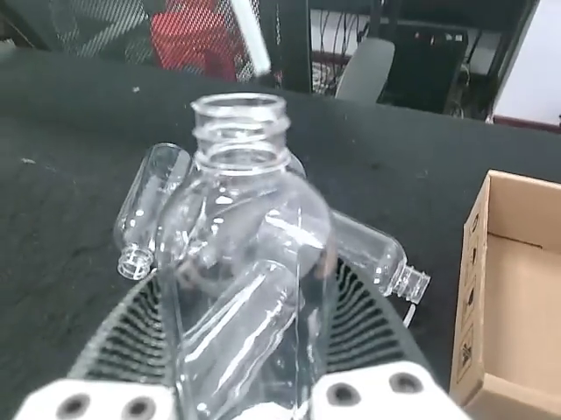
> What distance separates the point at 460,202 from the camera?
32.2 cm
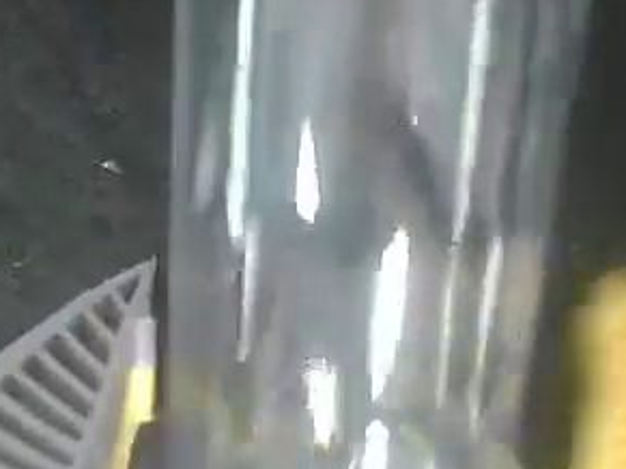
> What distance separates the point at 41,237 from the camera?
17.1 cm
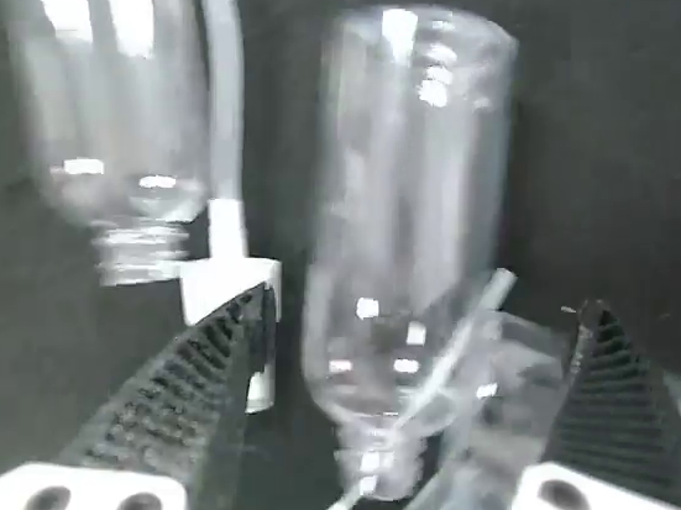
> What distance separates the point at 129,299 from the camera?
16.2 cm
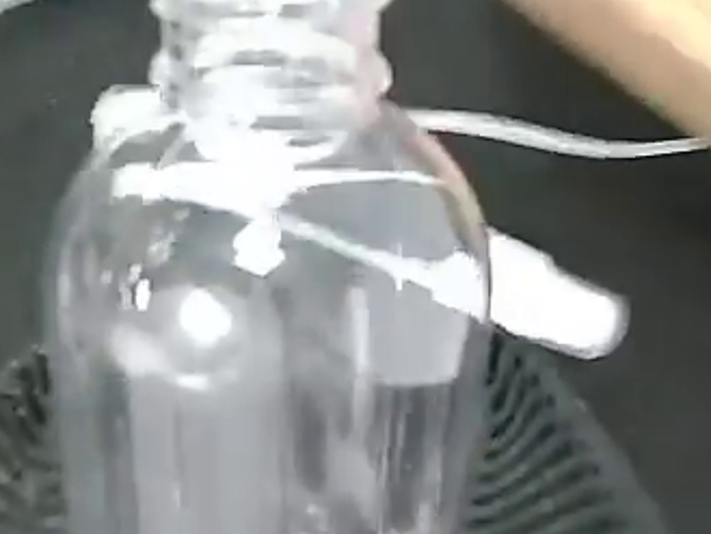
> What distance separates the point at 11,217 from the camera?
22.8 cm
